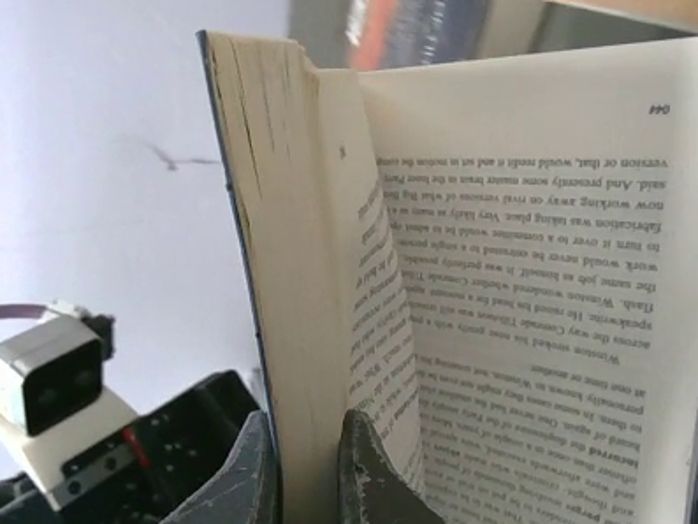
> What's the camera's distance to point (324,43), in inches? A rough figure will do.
23 in
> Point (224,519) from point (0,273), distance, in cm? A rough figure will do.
79 cm
